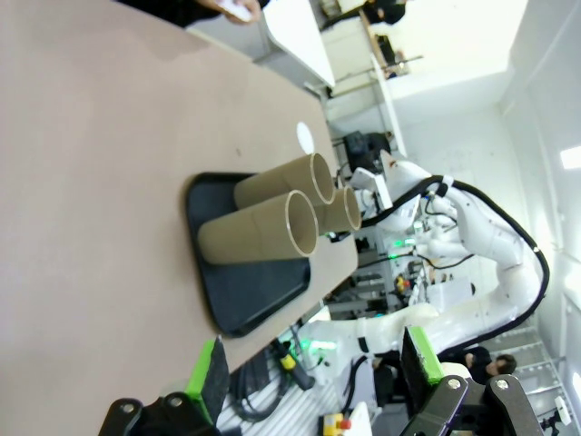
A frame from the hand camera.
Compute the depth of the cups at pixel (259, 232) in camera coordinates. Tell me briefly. Looking through the camera, the cups at pixel (259, 232) is about 40.4 cm away.
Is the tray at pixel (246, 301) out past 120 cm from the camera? No.
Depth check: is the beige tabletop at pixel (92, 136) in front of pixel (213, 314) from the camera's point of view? Yes.
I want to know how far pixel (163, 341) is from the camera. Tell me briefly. Measured from the camera, pixel (163, 341) is 37.7 cm away.
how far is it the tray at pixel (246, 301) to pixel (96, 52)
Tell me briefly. The segment joining the tray at pixel (246, 301) and pixel (96, 52) has a length of 45.0 cm.
